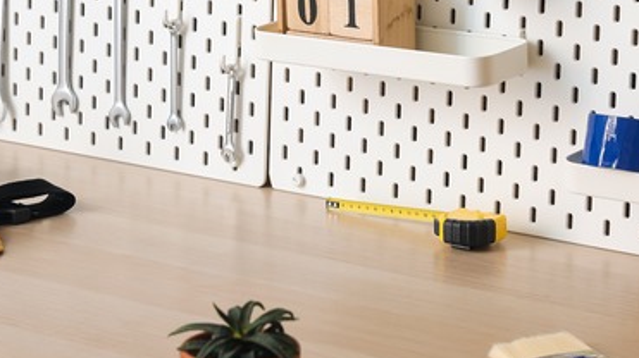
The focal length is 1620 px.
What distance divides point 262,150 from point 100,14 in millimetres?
303

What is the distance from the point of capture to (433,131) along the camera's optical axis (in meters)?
1.90

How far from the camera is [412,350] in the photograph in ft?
4.88

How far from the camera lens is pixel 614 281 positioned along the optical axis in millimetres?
1712

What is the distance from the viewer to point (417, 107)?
191 cm

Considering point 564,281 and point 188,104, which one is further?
point 188,104

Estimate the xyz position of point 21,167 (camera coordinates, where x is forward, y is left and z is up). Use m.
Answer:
(2.10, 0.39, 0.01)

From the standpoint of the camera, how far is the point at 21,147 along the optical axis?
2220 mm

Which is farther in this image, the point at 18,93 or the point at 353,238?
the point at 18,93

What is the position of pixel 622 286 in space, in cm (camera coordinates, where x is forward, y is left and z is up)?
(170, -31, -11)

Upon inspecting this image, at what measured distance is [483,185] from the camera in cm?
188

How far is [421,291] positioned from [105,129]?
2.15ft

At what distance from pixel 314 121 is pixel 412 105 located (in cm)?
14

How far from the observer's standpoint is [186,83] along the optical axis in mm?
2075

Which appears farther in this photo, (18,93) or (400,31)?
(18,93)

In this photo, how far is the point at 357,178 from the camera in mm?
1970

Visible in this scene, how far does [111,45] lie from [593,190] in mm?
728

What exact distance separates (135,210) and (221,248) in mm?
181

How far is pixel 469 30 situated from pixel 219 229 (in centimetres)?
37

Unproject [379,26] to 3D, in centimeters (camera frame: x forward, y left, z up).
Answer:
(180, -7, 17)

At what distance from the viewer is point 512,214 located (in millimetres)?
1865
